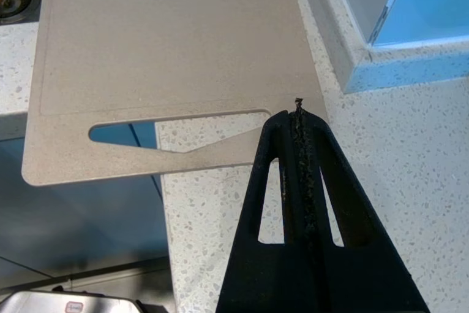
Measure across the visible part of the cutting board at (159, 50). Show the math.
True span ≈ 23.4 cm
Opposite edges: (36, 50), (309, 50)
Span in the image = 309 - 36 = 273 px
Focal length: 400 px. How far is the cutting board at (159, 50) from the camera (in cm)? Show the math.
Distance from the camera = focal length * true span / span in the image = 400 * 23.4 / 273 = 34.3 cm
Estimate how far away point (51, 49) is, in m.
0.33
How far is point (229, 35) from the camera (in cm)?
35.1
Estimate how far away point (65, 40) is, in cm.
33.8
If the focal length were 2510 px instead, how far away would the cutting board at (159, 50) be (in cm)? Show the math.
Distance from the camera = focal length * true span / span in the image = 2510 * 23.4 / 273 = 215.1 cm
